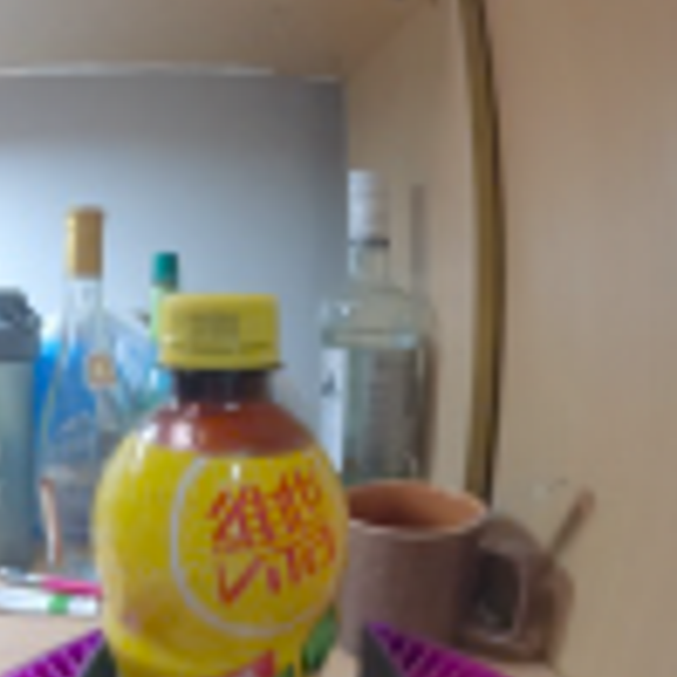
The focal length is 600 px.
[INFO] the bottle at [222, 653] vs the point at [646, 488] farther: point at [646, 488]
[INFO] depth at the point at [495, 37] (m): 0.396
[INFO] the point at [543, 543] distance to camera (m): 0.356
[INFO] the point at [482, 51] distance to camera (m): 0.403
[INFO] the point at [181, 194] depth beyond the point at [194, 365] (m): 0.579
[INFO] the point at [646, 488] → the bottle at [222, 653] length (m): 0.247
